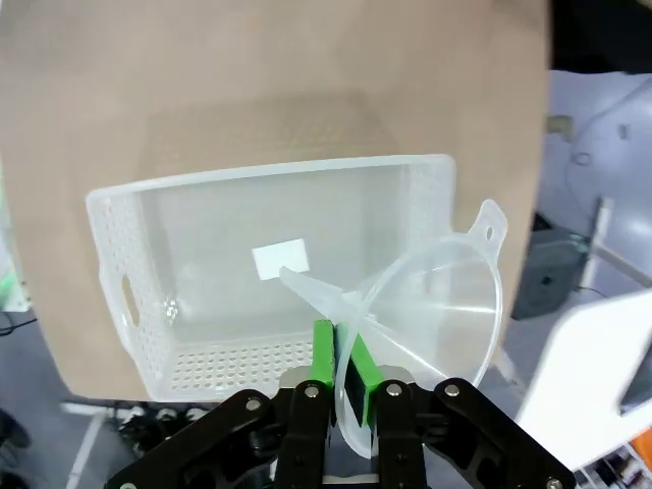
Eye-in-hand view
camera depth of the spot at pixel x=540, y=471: 7.3cm
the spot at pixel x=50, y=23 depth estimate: 23.4cm
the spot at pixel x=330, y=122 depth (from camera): 31.7cm
